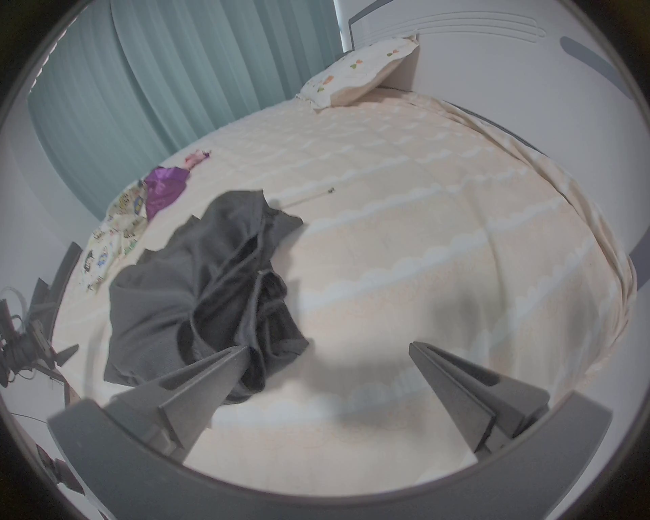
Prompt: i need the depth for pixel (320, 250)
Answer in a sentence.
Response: Pixel (320, 250) sits about 6.4 inches away.

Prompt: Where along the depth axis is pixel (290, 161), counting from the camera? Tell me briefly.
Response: About 10.8 inches from the camera.

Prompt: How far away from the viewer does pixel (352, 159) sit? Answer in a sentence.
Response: That's 9.5 inches.

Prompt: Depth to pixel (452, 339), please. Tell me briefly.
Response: Estimated at 3.8 inches.

